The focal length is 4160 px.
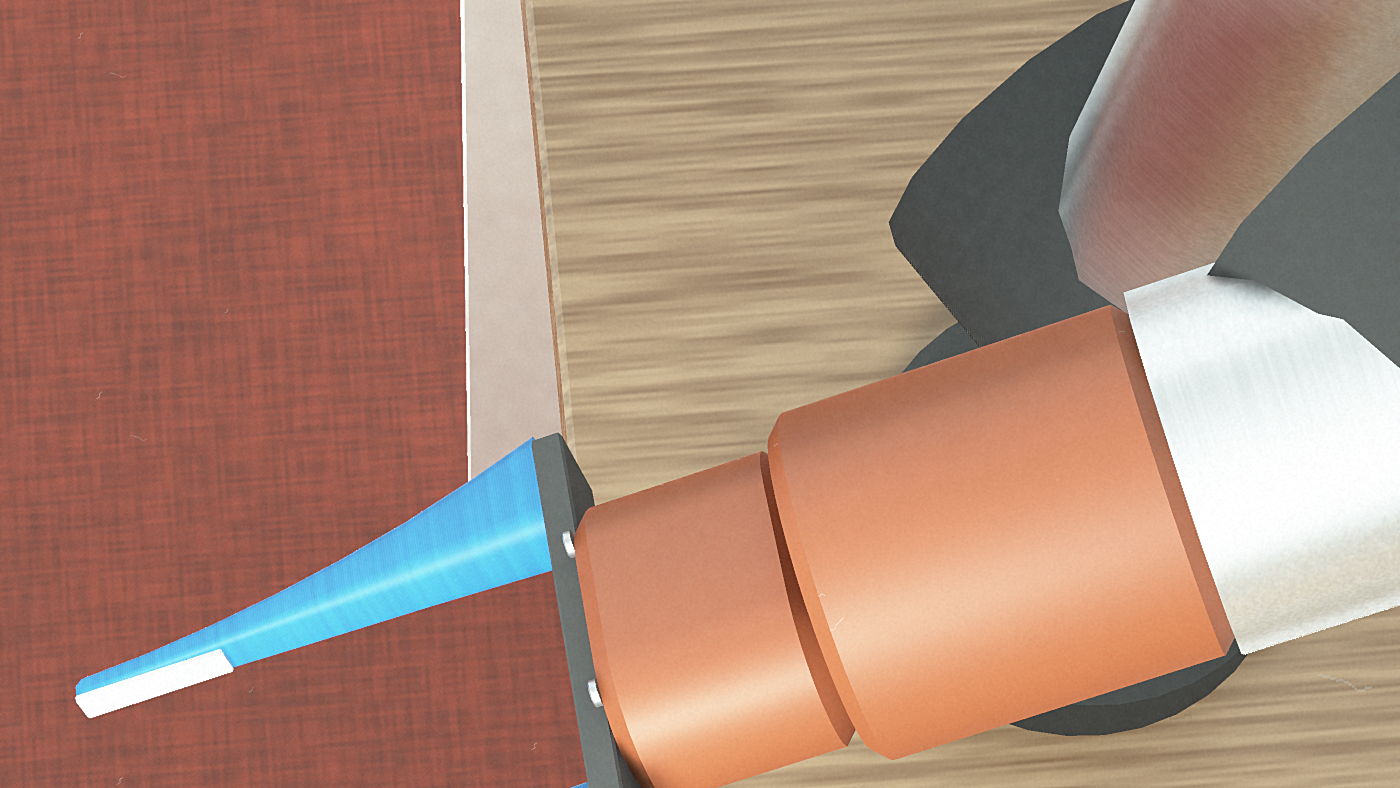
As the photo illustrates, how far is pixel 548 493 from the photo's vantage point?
762mm

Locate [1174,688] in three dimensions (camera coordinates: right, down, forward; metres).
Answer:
(0.122, 0.075, 1.067)

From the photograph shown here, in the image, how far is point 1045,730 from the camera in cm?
108.8

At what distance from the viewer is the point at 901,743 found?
0.72 meters

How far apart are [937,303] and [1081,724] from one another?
0.13 metres

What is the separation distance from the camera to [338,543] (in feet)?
6.18

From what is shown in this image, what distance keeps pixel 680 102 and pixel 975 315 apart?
0.23m

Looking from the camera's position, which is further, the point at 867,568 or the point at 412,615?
the point at 412,615

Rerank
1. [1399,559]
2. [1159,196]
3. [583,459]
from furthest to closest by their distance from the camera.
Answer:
[583,459], [1159,196], [1399,559]

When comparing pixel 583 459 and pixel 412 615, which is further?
pixel 412 615

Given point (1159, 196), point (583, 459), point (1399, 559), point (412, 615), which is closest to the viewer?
point (1399, 559)

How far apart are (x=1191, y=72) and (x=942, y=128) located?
0.33 meters

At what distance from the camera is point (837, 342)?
3.714 feet

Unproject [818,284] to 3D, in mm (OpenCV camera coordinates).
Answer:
(32, -30, 1138)

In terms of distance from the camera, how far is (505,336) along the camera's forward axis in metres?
1.67

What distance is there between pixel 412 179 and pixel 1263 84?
1.16 m

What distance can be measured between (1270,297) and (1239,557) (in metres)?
0.04

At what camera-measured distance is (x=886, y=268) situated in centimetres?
114.1

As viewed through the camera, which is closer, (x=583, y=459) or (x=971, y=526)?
(x=971, y=526)

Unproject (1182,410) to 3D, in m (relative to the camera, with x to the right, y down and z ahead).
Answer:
(0.081, 0.003, 0.701)

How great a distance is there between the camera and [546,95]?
1.16m

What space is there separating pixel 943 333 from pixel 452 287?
0.85m

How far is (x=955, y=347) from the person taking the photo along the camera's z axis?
3.593ft
